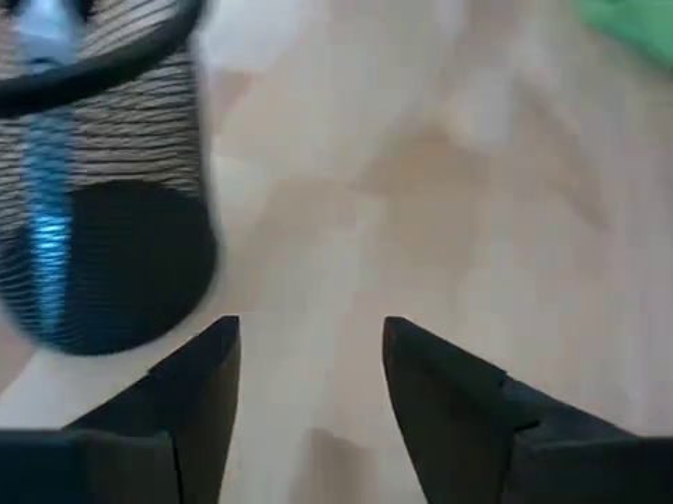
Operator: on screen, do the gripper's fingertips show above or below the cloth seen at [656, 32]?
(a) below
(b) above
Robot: (a) below
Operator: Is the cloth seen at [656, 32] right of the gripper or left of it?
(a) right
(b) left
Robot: (a) right
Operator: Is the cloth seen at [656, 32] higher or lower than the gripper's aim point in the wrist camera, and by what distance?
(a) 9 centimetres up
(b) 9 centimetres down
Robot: (a) 9 centimetres up
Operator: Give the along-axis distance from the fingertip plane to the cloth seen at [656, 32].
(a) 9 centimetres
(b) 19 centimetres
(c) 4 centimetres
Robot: (b) 19 centimetres
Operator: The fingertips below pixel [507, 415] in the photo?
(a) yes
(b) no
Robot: (b) no
